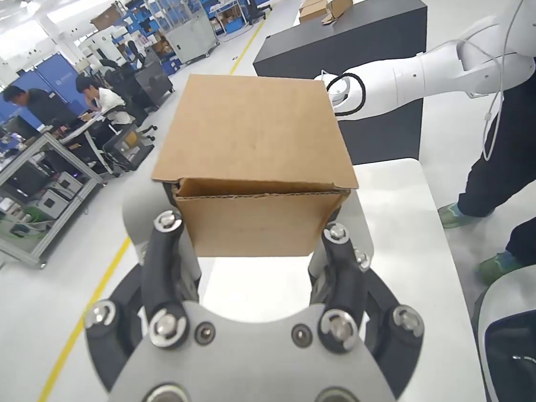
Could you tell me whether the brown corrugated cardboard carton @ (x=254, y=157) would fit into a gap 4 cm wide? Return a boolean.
False
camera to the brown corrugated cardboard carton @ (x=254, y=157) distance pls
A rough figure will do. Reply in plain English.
Its depth is about 9 cm.
